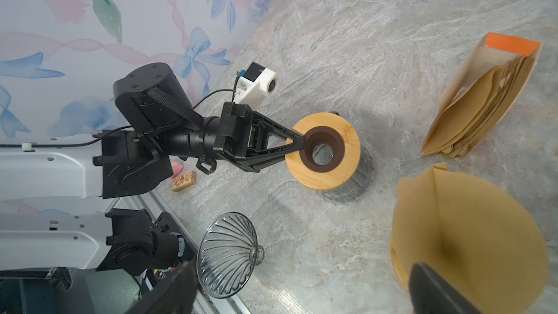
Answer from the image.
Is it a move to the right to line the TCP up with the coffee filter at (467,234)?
yes

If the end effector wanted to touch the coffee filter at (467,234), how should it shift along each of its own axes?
14.5cm to the right, then 6.7cm down, then 8.2cm forward

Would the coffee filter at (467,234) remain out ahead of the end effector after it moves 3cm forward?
yes

